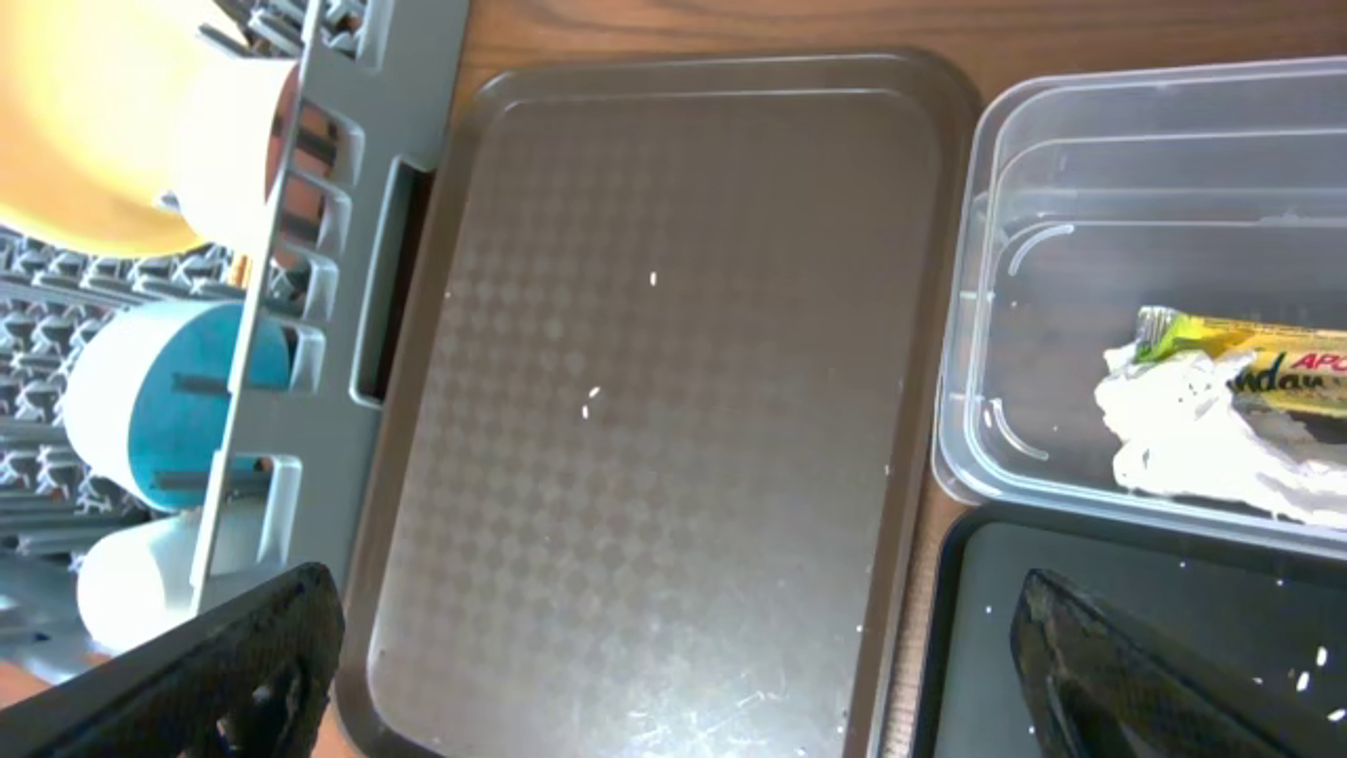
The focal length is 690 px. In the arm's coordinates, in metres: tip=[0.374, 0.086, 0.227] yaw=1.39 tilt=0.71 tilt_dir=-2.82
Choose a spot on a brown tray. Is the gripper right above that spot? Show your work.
Brown tray: pixel (634, 546)
Going straight down, the gripper lands at: (864, 541)
Error right in the image ≈ -0.112 m
Error up in the image ≈ -0.006 m
Image right, in the arm's axes = (cos(yaw), sin(yaw)) = (cos(1.39), sin(1.39)) = (0.180, 0.984)
Image up, in the arm's axes = (-sin(yaw), cos(yaw)) = (-0.984, 0.180)
Move = error right × image right + error up × image up = -0.112 × (0.180, 0.984) + (-0.006) × (-0.984, 0.180) = (-0.014, -0.111) m
New position = tip + move = (0.374, 0.086) + (-0.014, -0.111) = (0.360, -0.025) m
Length of the move = √((-0.014)² + (-0.111)²) = 0.112 m
Lined up (within 0.02 m)? 0.112 ≥ 0.02, so no
